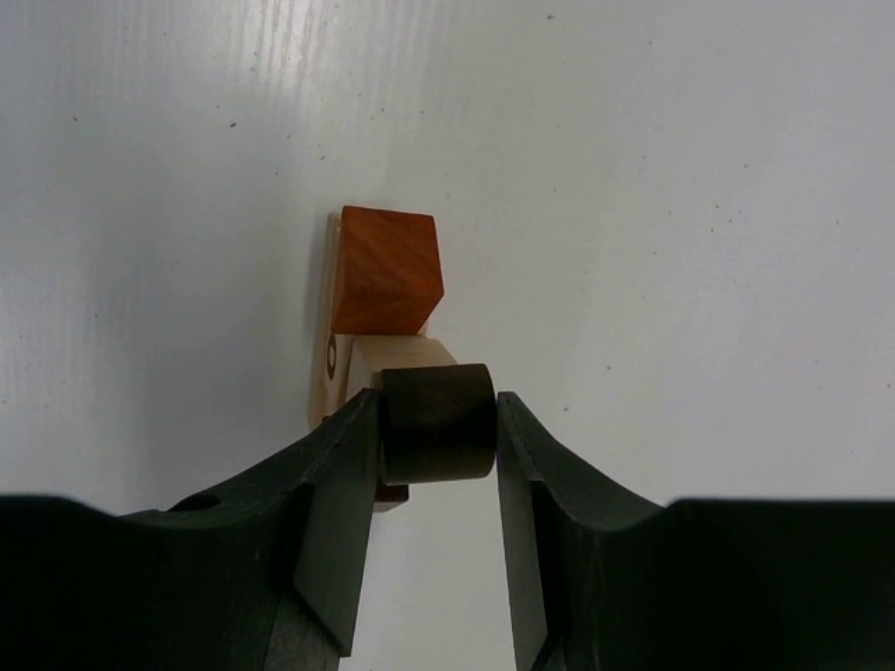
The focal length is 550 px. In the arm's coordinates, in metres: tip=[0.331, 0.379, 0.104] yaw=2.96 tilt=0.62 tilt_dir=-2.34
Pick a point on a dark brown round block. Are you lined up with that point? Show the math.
Dark brown round block: at (437, 411)
Spot straight below the gripper: (438, 401)
Gap right in the picture ≈ -0.002 m
Gap up in the picture ≈ 0.001 m
Picture right, in the arm's axes = (cos(yaw), sin(yaw)) = (cos(2.96), sin(2.96)) = (-0.984, 0.181)
Picture up, in the arm's axes = (-sin(yaw), cos(yaw)) = (-0.181, -0.984)
Move = gap right * picture right + gap up * picture up = -0.002 * (-0.984, 0.181) + 0.001 * (-0.181, -0.984) = (0.002, -0.001) m
Target = tip + move = (0.331, 0.379) + (0.002, -0.001) = (0.333, 0.378) m
Distance to move = sqrt(0.002^2 + (-0.001)^2) = 0.002 m
Lined up (within 0.02 m)? 0.002 < 0.02, so yes
